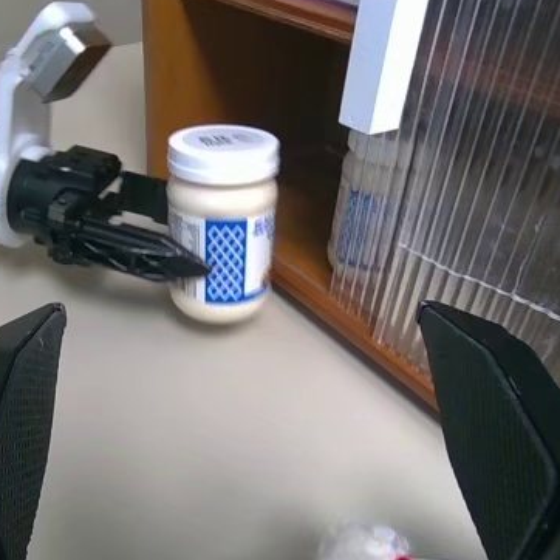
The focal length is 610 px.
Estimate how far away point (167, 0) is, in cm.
37.6
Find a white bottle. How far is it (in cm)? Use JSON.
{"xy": [223, 166], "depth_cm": 28.2}
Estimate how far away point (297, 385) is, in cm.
32.1
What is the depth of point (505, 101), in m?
0.221
